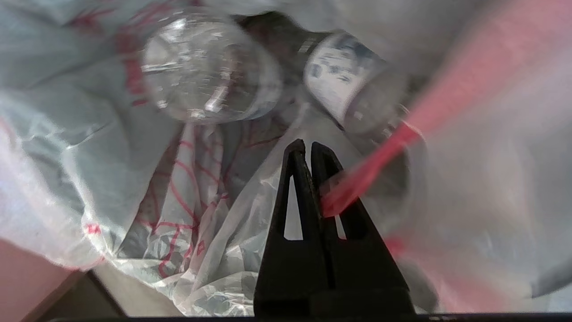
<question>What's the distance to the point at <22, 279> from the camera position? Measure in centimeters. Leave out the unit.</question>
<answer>55.4</answer>
